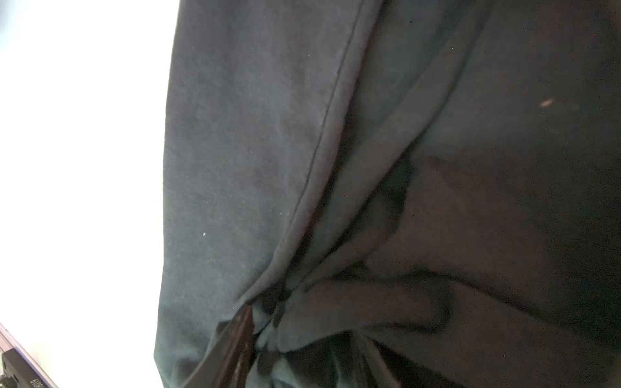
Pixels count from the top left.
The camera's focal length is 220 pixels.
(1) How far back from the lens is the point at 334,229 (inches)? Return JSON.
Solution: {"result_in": 3.4}
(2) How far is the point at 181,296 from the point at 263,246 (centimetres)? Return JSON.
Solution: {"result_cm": 6.8}
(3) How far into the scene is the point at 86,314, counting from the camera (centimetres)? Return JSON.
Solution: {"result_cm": 20.9}
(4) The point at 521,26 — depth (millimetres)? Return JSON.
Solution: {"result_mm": 60}
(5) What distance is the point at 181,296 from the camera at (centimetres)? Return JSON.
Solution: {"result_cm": 12.8}
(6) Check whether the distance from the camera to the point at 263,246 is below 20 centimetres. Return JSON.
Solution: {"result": true}
